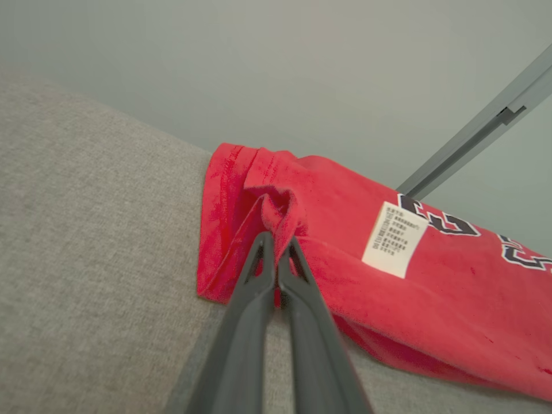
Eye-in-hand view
Operator: How much is the distance from the surface at [404, 109] to the surface at [15, 150]? Answer in a sentence.
Robot: The distance is about 468 millimeters.
Operator: How far does the camera sit from the surface at [173, 279]? Answer in a sentence.
Robot: The camera is 129 millimeters from the surface at [173, 279].
Operator: Now determine: the surface at [356, 120] or the surface at [15, 150], which is farther from the camera? Answer in a sentence.
Robot: It would be the surface at [356, 120].
Operator: Depth estimate for the surface at [194, 103], please. Tell me briefly.
Robot: Roughly 457 millimeters from the viewpoint.
Operator: I need the actual distance from the surface at [356, 120] to the surface at [194, 103], not the on-screen one. Answer in a sentence.
Robot: It's about 262 millimeters.
Operator: If you stretched a string from the surface at [173, 279] straight to the surface at [157, 112], how long would it be? Tell me briefly.
Robot: 415 millimeters
Operator: Find the depth of the surface at [404, 109]. Answer in a sentence.
Robot: I'd say 441 millimeters.
